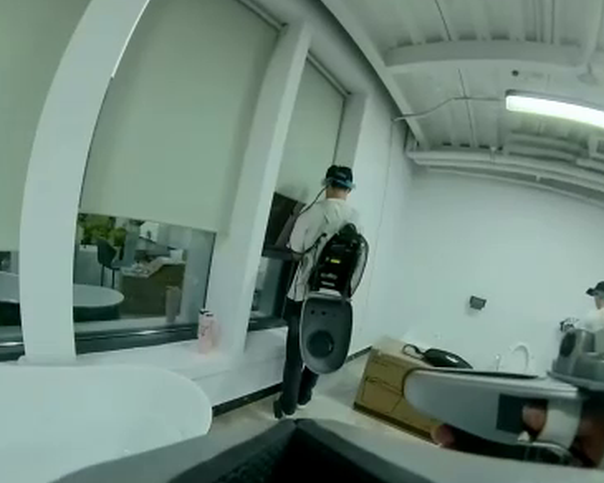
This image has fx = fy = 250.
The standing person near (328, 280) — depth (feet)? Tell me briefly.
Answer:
Close to 4.8 feet.
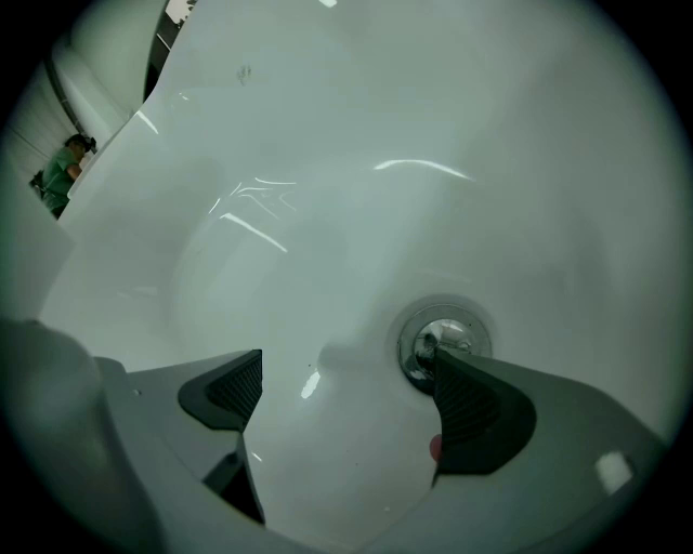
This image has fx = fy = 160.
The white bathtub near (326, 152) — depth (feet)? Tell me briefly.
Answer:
Close to 0.7 feet.
